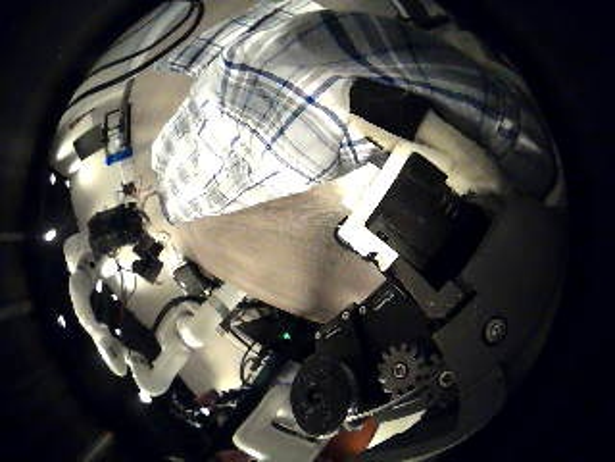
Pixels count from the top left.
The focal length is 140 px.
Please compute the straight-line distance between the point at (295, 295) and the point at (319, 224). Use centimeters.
approx. 17 centimeters

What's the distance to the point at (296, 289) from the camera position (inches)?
approx. 10 inches

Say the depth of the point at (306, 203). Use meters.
approx. 0.15 meters

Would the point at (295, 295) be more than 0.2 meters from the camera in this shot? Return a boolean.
true

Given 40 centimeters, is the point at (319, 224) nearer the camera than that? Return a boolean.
true

